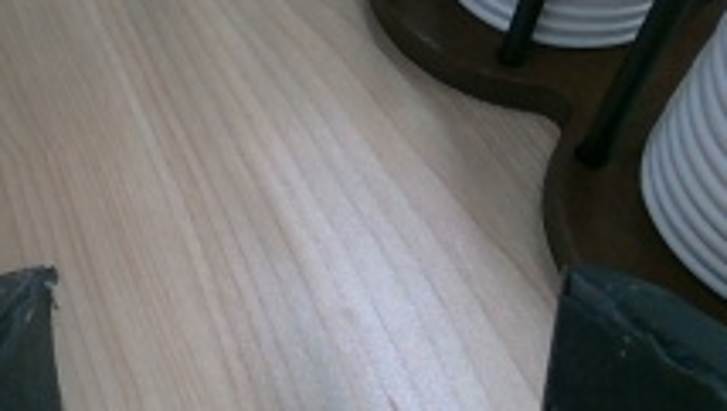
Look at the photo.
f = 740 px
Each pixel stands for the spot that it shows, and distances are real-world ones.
(1) What is the direct line distance between point (123, 225) and point (73, 113)? Answer in a sentence.
Solution: The distance of point (123, 225) from point (73, 113) is about 4.5cm.
(2) Camera distance of point (73, 113)? Answer in a sentence.
Solution: From where the picture was taken, point (73, 113) is about 21.1cm away.
(3) Distance of point (548, 273) relative to point (548, 334)? Answer in a sentence.
Solution: The 3D distance between point (548, 334) and point (548, 273) comes to 1.7cm.
(4) What's the depth to point (548, 334)? Answer in a sentence.
Solution: From the lens, point (548, 334) is about 18.2cm away.
(5) When you look at this photo, can you tell me which of the two, point (123, 225) or point (477, 49), is positioned farther away from the camera that took it? Answer in a sentence.
Solution: Checking point (123, 225) against point (477, 49), the farther from the camera turns out to be point (477, 49).
(6) Does point (371, 76) sit beyond the 10cm mark from the camera?
Solution: Yes.
(7) Could you estimate how far point (548, 273) is from the camera? Answer in a sentence.
Solution: Point (548, 273) appears at a camera distance of 19.2cm.
(8) how far away is point (687, 161) from the camera in this shot
Answer in a sentence.
Solution: The distance between the lens and point (687, 161) is 17.6cm.
